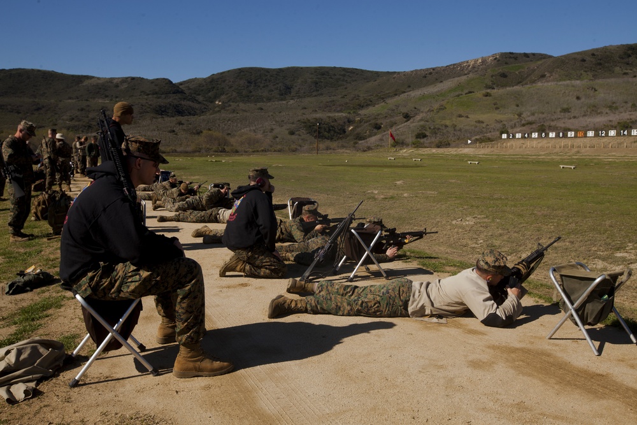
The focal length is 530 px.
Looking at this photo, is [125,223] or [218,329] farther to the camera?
[218,329]

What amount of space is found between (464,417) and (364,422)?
72 cm

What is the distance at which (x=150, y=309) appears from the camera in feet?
20.0

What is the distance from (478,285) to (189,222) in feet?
28.0

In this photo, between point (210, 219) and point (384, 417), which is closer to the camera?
point (384, 417)

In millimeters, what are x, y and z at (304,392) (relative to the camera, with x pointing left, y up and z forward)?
(113, -1417, 4129)

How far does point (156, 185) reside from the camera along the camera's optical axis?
1573 cm

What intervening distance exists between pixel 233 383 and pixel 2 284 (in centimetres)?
474

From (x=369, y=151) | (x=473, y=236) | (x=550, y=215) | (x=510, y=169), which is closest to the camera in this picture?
(x=473, y=236)

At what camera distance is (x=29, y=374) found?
423 cm

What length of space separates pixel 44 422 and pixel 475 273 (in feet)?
13.2

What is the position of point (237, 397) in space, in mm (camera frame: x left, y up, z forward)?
(628, -1432, 4059)

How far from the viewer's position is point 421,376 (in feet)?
14.4

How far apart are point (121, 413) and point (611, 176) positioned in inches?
1028

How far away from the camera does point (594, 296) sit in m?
4.81

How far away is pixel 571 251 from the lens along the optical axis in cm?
921

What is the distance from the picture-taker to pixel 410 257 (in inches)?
341

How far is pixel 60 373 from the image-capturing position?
4426 mm

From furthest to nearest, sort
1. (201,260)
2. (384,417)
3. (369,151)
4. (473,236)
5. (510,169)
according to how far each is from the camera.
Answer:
(369,151) > (510,169) > (473,236) > (201,260) > (384,417)

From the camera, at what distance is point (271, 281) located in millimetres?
7207

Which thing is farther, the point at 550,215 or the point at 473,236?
the point at 550,215

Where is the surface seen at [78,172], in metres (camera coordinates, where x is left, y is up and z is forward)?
(12.32, 2.06, 26.91)

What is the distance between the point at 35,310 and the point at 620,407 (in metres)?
5.95
